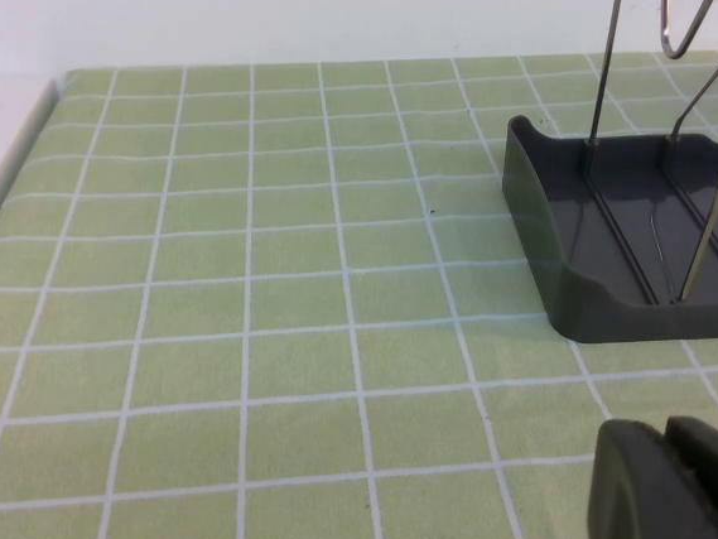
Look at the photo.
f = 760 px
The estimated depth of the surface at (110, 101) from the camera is 0.529 m.
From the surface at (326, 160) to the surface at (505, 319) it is 0.169 m.
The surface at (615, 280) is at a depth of 0.389 m.
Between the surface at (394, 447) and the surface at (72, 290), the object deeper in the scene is the surface at (72, 290).
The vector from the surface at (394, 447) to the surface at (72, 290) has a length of 0.183 m.
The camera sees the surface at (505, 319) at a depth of 0.360 m.
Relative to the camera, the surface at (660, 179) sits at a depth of 0.459 m.
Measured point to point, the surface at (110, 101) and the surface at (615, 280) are 0.354 m apart.
